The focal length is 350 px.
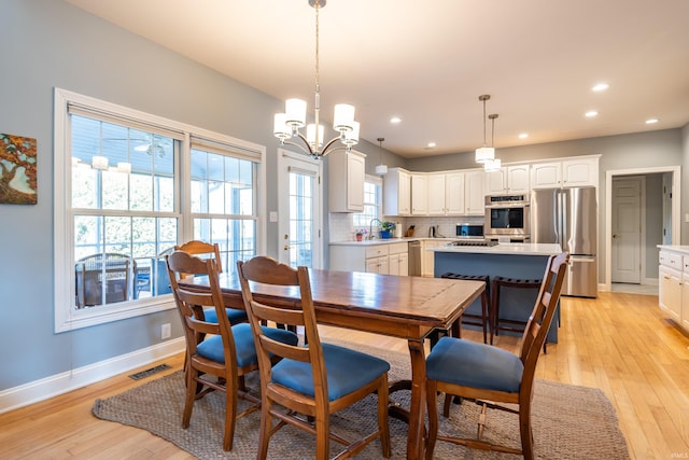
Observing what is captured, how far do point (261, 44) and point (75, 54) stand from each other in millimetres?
1312

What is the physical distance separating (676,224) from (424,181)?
13.0 ft

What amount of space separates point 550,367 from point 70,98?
407 centimetres

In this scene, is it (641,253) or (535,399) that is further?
(641,253)

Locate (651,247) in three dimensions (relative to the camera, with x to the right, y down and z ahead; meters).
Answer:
(5.78, 0.32, 6.55)

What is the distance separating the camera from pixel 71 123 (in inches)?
95.7

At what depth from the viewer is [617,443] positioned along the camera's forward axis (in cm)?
178

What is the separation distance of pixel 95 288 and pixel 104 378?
67 centimetres

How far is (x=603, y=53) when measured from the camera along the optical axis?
10.0ft

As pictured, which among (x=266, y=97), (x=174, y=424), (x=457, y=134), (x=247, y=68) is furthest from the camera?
(x=457, y=134)

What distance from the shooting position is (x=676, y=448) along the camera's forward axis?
5.71 feet

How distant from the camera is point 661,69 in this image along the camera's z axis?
338 cm

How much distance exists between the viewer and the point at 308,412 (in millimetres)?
1392

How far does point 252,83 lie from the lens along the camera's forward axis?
3678mm

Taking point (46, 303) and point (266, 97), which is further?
point (266, 97)

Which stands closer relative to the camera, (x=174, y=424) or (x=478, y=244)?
(x=174, y=424)

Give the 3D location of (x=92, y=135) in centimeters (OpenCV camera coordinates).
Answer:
(-187, -70, 257)

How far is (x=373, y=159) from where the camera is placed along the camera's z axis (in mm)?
6254

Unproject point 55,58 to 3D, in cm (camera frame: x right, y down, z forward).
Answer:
(-194, -115, 233)

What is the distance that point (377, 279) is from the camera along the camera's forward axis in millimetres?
2240

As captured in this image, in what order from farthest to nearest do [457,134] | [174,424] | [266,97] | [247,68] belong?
[457,134]
[266,97]
[247,68]
[174,424]

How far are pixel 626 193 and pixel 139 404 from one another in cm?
840

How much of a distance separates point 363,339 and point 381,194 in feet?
12.0
